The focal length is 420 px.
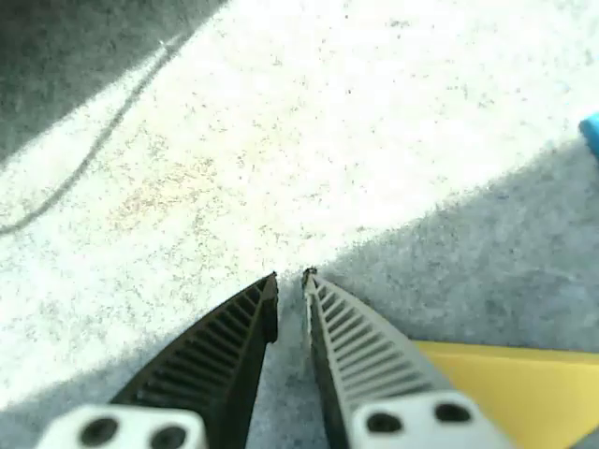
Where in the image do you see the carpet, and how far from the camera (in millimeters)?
(281,141), 131 millimeters

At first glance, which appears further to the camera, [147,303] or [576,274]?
[147,303]

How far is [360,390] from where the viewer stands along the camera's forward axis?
0.083 m

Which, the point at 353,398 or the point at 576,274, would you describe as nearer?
the point at 353,398

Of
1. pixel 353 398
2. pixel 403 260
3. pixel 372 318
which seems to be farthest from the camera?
pixel 403 260

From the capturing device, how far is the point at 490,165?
12.1 centimetres

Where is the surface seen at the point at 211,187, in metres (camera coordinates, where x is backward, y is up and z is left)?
(-0.137, 0.012, 0.028)

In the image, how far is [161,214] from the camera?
5.53 inches

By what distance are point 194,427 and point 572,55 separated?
13.0 centimetres

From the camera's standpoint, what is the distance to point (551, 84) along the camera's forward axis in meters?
0.117

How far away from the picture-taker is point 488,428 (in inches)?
2.75

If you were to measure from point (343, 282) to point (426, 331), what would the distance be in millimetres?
29

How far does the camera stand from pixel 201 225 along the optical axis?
0.138 metres

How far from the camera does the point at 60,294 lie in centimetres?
15.2

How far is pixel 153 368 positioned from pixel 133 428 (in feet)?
0.066

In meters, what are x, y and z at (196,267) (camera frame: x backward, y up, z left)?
(-0.140, -0.014, 0.034)

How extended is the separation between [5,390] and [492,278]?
17.9cm

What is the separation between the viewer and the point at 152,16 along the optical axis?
0.136 meters
